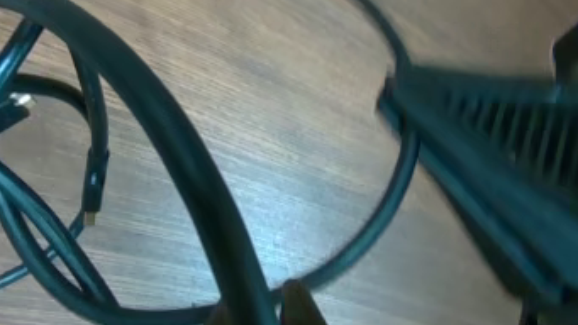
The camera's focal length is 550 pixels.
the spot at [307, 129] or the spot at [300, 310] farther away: The spot at [307, 129]
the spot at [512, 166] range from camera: 0.15 metres
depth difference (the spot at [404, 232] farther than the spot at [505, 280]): 0.31 metres
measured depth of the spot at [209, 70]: 0.35 metres
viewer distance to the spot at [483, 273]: 0.56 metres
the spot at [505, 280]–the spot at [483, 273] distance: 0.41 metres
